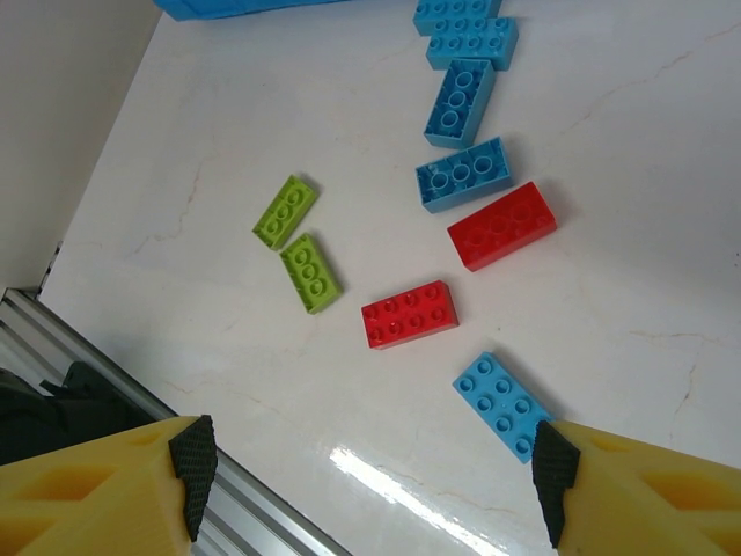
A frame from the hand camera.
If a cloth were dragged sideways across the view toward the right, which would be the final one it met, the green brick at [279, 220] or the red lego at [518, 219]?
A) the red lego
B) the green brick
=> A
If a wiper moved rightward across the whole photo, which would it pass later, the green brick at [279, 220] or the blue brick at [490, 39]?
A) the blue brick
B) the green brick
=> A
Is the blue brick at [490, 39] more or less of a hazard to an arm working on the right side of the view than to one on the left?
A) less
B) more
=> B
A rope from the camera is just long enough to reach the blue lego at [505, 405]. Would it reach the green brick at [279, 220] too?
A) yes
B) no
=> B
